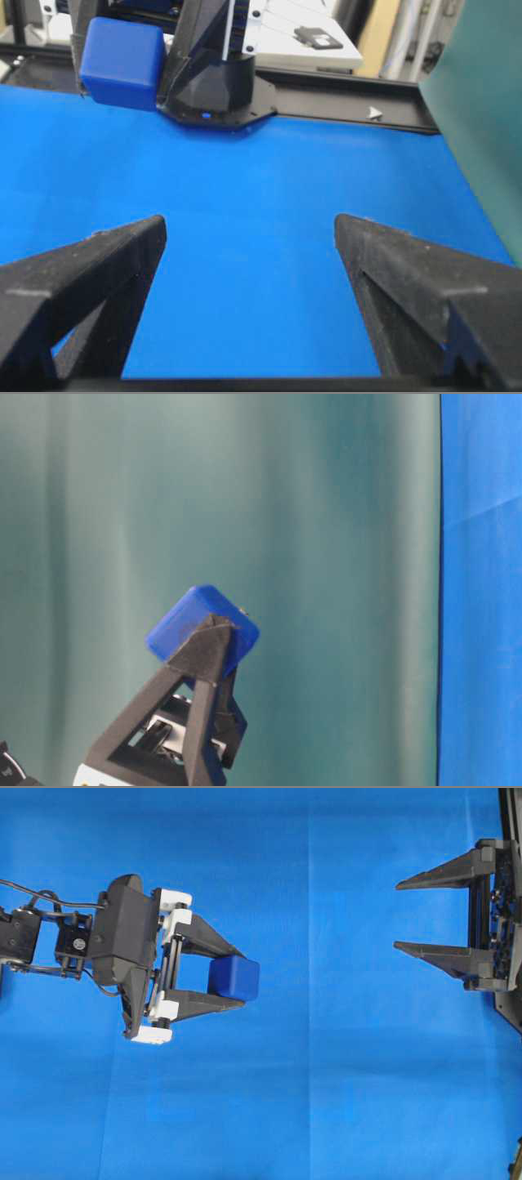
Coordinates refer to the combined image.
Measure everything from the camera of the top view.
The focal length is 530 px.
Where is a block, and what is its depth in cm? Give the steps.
Pixel: (123, 51)
Edge pixels: (114, 104), (128, 22)
Size in the image = √((128 - 114)² + (104 - 22)²) = 83 px
Physical size ≈ 4.5 cm
Depth = focal length · physical size / size in the image = 530 · 4.5 / 83 = 28.7 cm
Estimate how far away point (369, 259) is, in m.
0.13
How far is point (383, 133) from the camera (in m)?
0.80
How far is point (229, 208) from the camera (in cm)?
60.7
